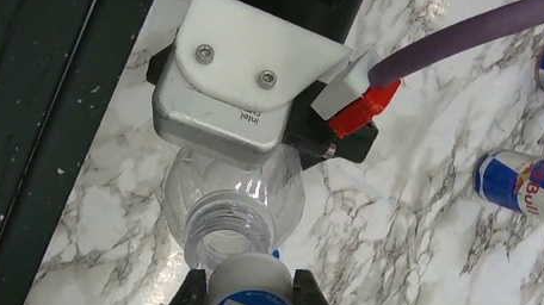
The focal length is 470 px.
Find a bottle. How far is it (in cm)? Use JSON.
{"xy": [226, 210], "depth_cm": 17.5}
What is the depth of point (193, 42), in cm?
14.1
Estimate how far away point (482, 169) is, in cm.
44.1
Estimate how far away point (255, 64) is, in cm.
14.4
